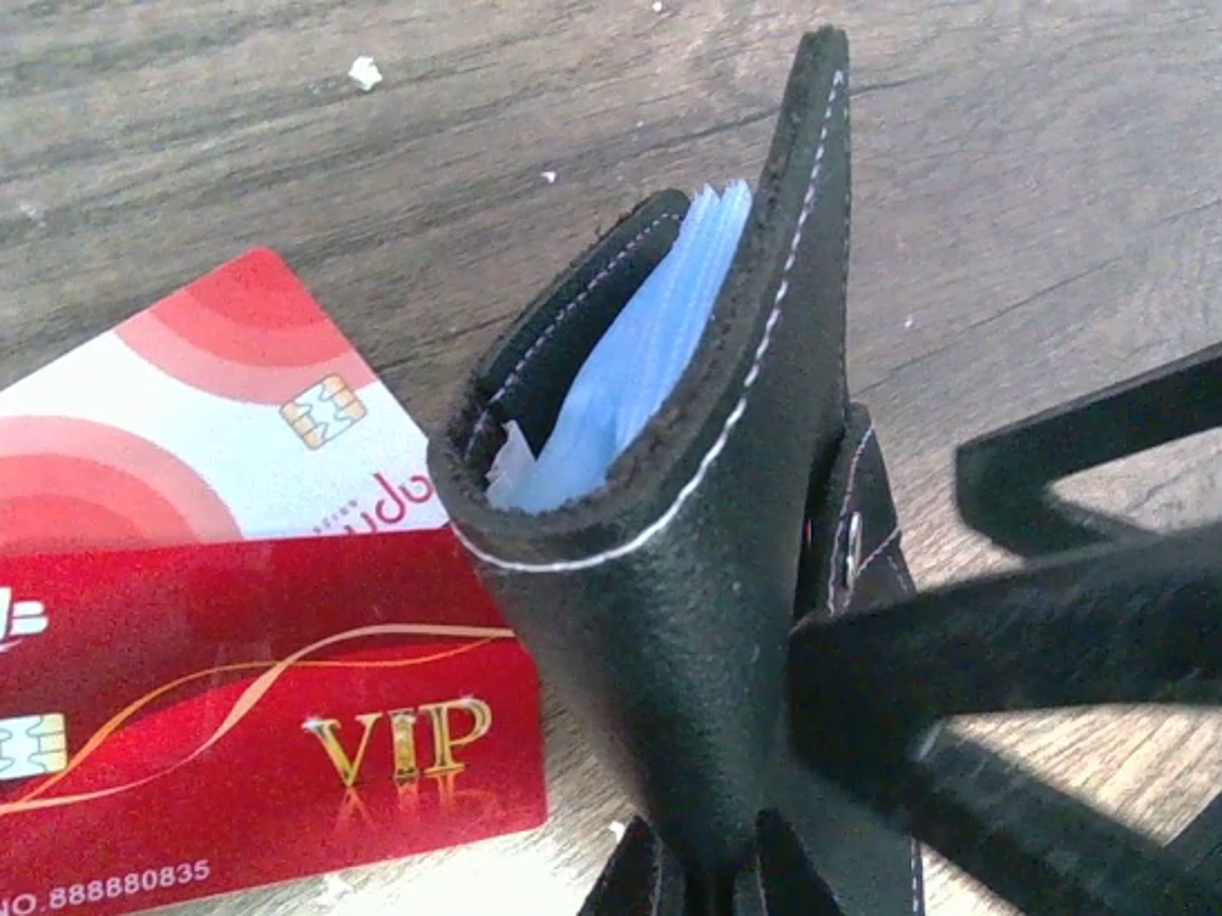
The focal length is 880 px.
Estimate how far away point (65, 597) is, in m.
0.13
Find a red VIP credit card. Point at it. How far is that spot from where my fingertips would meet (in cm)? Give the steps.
Where the fingertips would meet: at (711, 862), depth ~ 9.5 cm
Red VIP credit card: at (217, 716), depth ~ 13.3 cm
Ahead = object depth - fingertip depth = 13.3 - 9.5 = 3.8 cm
Right of the fingertips ~ -7.6 cm
Down from the fingertips ~ -0.8 cm
Straight-line distance = sqrt(ahead**2 + right**2 + down**2) = sqrt(3.8**2 + (-7.6)**2 + (-0.8)**2) = 8.5 cm
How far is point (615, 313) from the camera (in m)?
0.09
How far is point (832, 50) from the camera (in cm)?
7.6
